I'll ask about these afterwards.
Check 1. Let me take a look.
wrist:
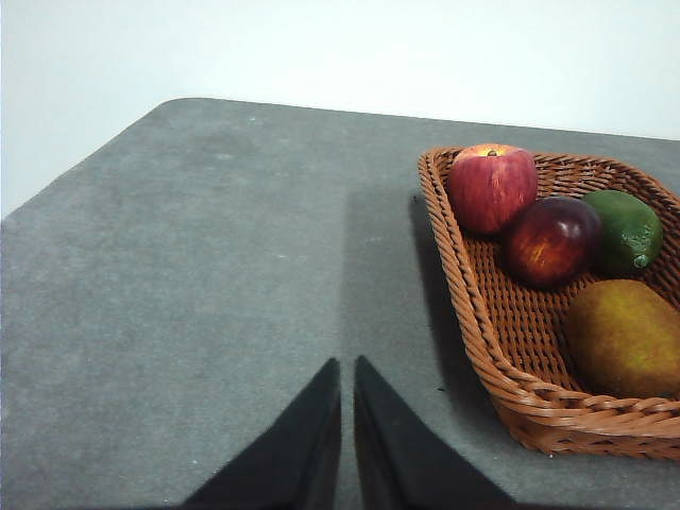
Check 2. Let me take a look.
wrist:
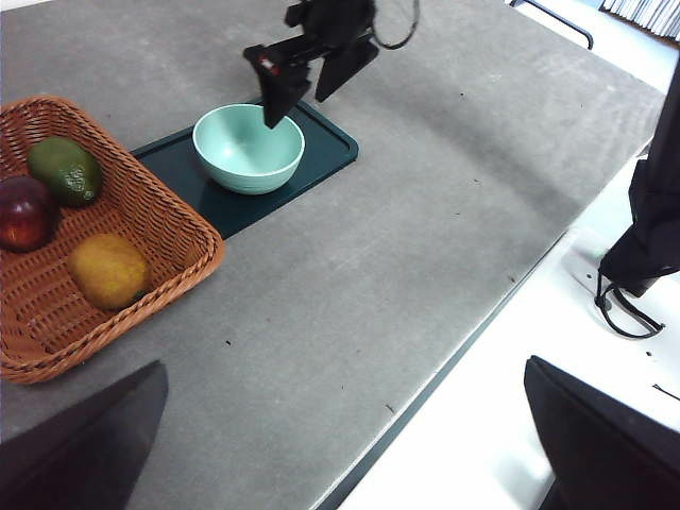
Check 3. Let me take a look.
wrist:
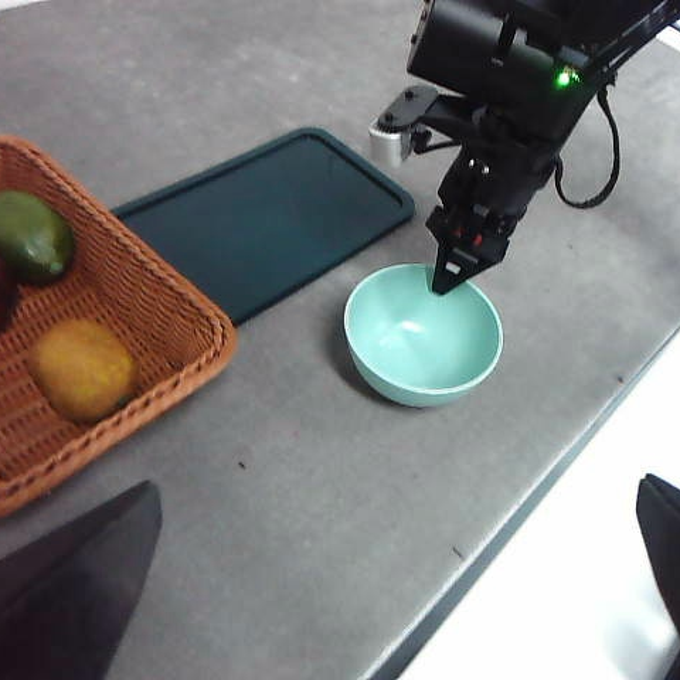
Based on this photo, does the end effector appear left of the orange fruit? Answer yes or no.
no
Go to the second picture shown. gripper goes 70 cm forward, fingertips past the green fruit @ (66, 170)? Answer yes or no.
yes
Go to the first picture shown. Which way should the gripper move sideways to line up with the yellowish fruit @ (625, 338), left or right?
right
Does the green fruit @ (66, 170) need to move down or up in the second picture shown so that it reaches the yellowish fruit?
down
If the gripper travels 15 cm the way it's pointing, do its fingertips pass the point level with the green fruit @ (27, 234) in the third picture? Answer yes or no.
no
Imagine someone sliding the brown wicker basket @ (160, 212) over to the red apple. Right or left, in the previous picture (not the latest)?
left
